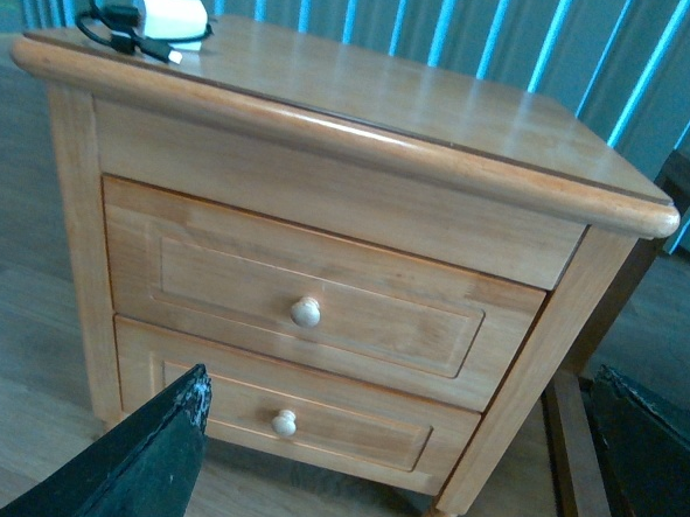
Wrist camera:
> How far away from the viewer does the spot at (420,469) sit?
499 millimeters.
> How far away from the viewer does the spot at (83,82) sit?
322 millimeters.
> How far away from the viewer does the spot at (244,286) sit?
409 millimeters.
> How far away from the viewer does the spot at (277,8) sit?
1511 millimeters.
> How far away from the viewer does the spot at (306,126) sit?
314 millimeters.
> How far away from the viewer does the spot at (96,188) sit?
380 millimeters.
